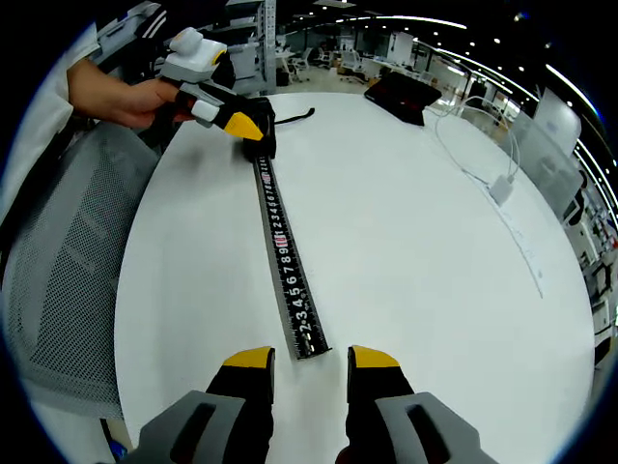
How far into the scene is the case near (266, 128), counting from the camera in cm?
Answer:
23.1
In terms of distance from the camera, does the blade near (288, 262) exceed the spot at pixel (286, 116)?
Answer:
No
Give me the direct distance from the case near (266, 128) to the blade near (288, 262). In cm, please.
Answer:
18.2
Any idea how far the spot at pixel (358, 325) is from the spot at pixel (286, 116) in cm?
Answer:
41.2
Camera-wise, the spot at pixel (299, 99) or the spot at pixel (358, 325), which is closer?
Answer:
spot at pixel (358, 325)
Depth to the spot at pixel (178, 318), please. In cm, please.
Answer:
14.8
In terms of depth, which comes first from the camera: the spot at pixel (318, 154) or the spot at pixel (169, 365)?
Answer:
spot at pixel (169, 365)
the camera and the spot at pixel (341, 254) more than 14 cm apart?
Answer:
Yes
